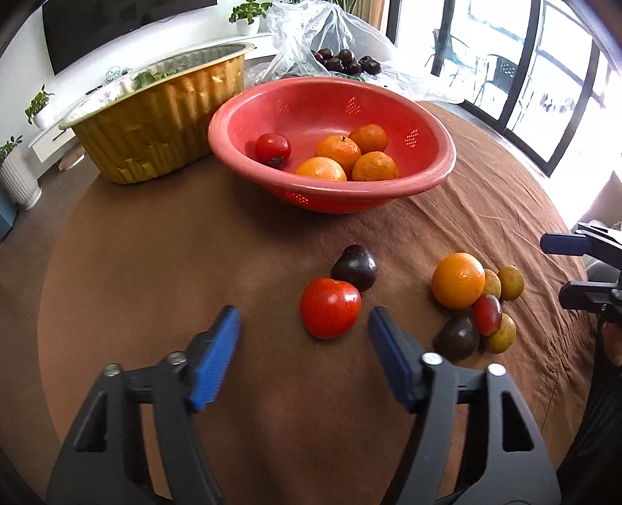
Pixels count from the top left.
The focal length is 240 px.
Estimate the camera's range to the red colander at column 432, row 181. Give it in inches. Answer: approx. 4.8 inches
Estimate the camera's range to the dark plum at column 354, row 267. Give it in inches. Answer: approx. 5.2 inches
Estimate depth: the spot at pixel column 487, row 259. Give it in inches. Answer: approx. 6.3 inches
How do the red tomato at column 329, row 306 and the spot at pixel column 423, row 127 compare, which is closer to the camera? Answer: the red tomato at column 329, row 306
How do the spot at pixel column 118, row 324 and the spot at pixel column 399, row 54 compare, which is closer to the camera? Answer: the spot at pixel column 118, row 324
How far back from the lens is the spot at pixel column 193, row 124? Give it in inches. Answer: approx. 7.1 inches
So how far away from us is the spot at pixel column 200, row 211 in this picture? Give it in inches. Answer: approx. 7.2 inches
